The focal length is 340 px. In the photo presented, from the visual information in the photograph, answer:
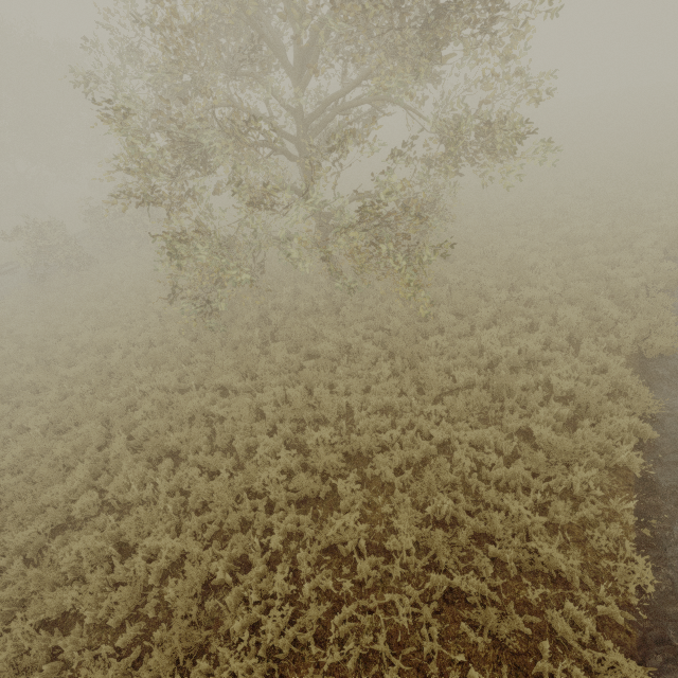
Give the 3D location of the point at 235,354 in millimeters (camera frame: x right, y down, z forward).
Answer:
(-2978, 443, 9773)

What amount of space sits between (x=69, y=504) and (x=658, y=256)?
1746cm

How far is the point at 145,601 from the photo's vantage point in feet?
19.0

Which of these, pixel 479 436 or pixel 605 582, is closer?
pixel 605 582

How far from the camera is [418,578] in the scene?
545cm

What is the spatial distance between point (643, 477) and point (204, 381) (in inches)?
400

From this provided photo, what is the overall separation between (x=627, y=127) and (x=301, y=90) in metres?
26.9

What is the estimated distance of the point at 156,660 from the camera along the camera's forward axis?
16.0ft

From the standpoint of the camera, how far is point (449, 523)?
6.02 m

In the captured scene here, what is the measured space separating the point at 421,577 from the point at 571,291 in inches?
352

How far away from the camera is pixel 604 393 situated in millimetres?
7523

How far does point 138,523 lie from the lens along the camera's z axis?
655 centimetres

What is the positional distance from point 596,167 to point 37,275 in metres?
29.8

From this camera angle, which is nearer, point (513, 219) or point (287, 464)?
point (287, 464)

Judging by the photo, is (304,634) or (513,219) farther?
(513,219)

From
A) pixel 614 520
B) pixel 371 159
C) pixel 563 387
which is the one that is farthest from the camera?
pixel 371 159

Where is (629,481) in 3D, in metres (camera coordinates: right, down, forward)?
(5.24, 2.57, 6.11)

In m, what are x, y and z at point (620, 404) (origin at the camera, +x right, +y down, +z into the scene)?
(5.95, 1.38, 7.18)

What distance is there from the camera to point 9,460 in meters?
8.09

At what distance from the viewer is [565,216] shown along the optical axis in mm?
14422

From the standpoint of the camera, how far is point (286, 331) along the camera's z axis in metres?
10.8

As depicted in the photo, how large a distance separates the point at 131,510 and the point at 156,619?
1924 mm

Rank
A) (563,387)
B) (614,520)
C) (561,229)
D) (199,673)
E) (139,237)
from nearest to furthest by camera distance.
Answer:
(199,673)
(614,520)
(563,387)
(561,229)
(139,237)
